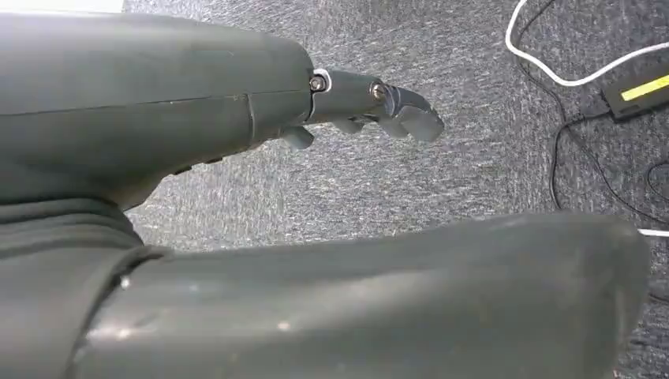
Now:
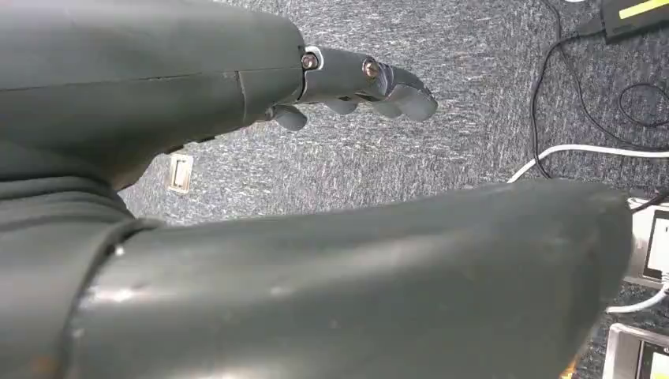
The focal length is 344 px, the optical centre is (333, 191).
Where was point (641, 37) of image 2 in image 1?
[650, 115]
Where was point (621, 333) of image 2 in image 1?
out of view
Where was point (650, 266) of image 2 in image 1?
out of view
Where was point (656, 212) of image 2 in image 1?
out of view
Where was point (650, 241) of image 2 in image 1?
out of view
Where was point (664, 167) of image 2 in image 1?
out of view
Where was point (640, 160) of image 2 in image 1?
out of view
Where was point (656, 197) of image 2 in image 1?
out of view
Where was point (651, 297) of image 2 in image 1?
out of view
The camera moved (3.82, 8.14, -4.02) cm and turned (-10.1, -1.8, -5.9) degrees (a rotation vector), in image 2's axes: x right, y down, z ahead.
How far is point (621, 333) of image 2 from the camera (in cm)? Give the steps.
Match in image 1: out of view, so can't triangulate
Estimated depth ≈ 48.8 cm
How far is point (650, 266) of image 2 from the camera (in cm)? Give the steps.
Match in image 1: out of view, so can't triangulate
Estimated depth ≈ 47.3 cm
